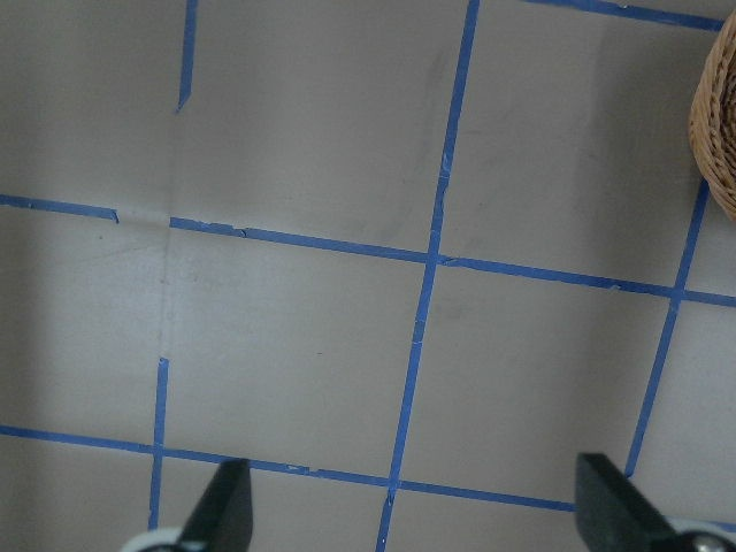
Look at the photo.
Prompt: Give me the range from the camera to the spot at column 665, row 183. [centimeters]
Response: 48.6 cm.

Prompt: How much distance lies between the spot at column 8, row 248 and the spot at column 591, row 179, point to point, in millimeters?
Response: 552 mm.

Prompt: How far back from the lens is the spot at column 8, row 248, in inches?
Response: 20.1 in.

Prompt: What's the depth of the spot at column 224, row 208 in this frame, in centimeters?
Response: 49.8 cm.

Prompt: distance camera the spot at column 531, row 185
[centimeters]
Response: 48.8 cm.

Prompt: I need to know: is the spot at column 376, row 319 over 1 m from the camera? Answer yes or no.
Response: No.

